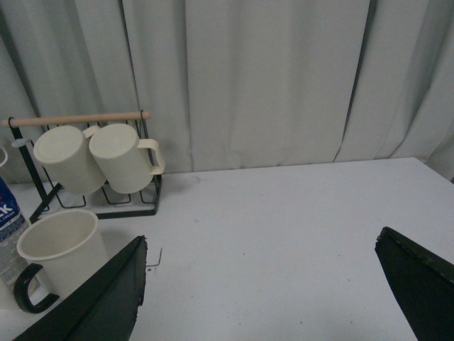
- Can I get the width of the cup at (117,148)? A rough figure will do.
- About 9 cm across.
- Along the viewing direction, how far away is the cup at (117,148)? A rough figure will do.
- About 43 cm from the camera.
